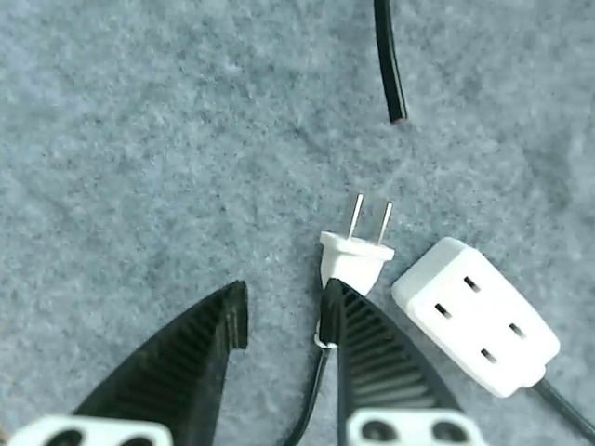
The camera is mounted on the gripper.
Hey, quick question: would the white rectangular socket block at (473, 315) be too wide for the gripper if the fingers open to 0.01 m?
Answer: Yes.
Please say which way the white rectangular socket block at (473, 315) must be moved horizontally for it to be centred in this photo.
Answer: left
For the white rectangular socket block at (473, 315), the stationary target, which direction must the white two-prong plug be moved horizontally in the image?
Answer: right
